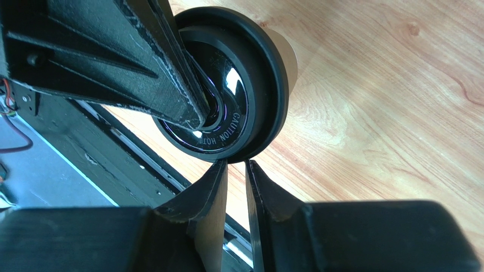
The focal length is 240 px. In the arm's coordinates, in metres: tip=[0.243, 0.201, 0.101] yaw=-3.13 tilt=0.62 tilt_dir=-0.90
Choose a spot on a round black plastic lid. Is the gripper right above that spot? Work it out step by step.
Round black plastic lid: at (238, 113)
Spot straight below the gripper: (278, 117)
Error right in the image ≈ 0.007 m (measured parallel to the ground, though from here the point appears left of the landing spot)
Error up in the image ≈ 0.037 m
Image right, in the arm's axes = (cos(yaw), sin(yaw)) = (cos(-3.13), sin(-3.13)) = (-1.000, -0.012)
Image up, in the arm's axes = (-sin(yaw), cos(yaw)) = (0.012, -1.000)
Move = error right · image right + error up · image up = 0.007 · (-1.000, -0.012) + 0.037 · (0.012, -1.000) = (-0.007, -0.037) m
Target = tip + move = (0.243, 0.201) + (-0.007, -0.037) = (0.236, 0.164) m
Length of the move = √((-0.007)² + (-0.037)²) = 0.038 m
Lined up (within 0.02 m)? 0.038 ≥ 0.02, so no
